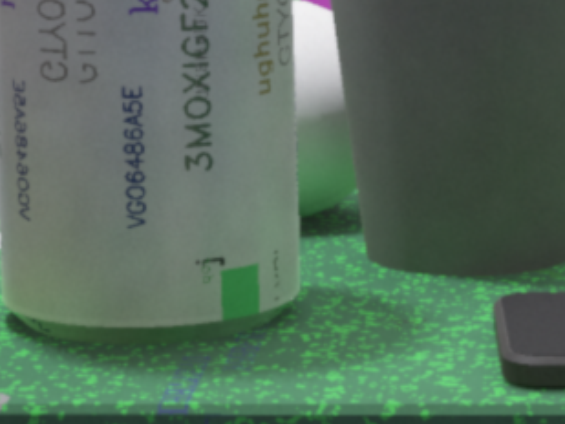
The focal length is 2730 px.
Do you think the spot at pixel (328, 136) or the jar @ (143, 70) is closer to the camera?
The jar @ (143, 70) sits closer.

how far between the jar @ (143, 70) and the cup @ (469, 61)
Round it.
About 4 inches apart.

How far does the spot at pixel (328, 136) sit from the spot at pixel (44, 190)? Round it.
6 inches

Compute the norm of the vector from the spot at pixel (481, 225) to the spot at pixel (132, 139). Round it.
5 inches

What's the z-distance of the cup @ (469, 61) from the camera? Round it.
Close to 29 inches.

